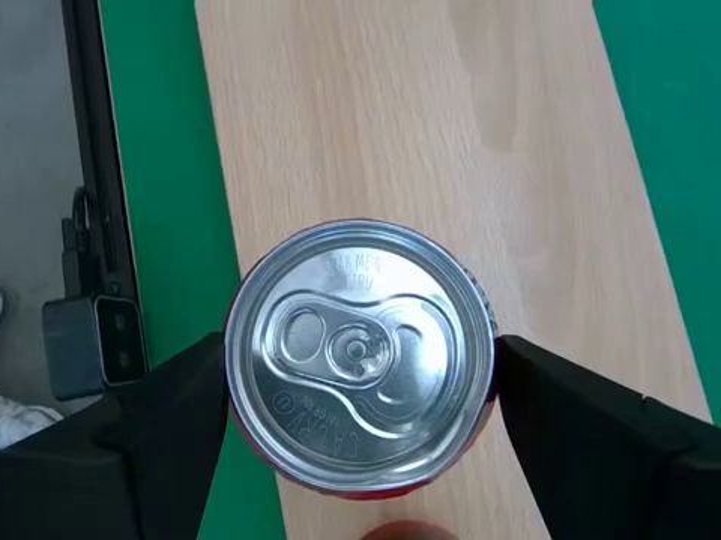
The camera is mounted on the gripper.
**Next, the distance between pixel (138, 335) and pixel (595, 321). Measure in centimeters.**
22.0 centimeters.

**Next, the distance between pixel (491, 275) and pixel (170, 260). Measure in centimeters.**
16.8 centimeters.

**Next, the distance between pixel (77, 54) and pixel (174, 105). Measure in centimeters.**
7.0 centimeters.

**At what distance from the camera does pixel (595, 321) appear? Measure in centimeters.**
23.1 centimeters.

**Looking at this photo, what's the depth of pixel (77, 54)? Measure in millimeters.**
275 millimeters.

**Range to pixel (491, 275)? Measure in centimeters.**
23.1 centimeters.

